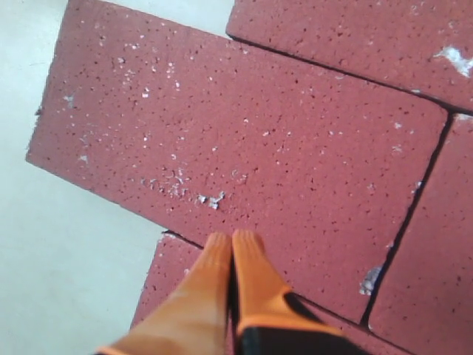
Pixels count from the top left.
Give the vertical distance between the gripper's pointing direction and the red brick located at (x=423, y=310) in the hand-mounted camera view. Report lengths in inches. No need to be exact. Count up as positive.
-2
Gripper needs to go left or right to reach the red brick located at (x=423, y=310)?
right
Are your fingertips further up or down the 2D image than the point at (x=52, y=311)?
up
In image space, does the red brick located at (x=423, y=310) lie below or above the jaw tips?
below
